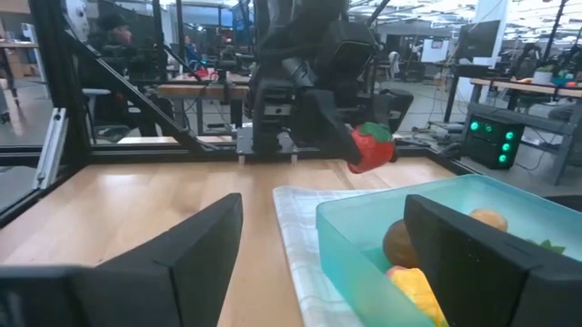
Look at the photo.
Aligning with the small dark lumpy ball at <401, 254>. Lateral correction? Vertical correction?
(A) 9.5 centimetres to the left, 12.6 centimetres down (B) 9.5 centimetres to the right, 12.6 centimetres down (C) 9.5 centimetres to the left, 12.6 centimetres up (D) 9.5 centimetres to the right, 12.6 centimetres up
B
I want to know how far the small dark lumpy ball at <401, 254> is from the camera.
(A) 42.4 centimetres (B) 27.8 centimetres
B
